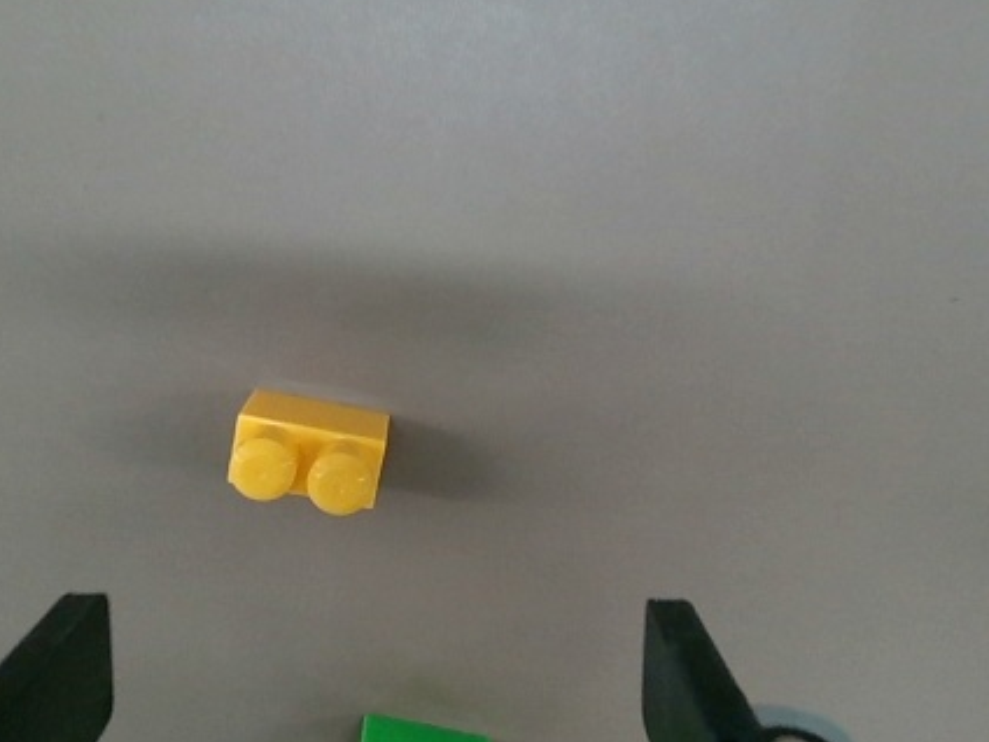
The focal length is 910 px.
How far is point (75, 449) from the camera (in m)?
0.410
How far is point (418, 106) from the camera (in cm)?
38.9
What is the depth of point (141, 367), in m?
0.405
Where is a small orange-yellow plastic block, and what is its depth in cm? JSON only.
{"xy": [299, 446], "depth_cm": 37.3}
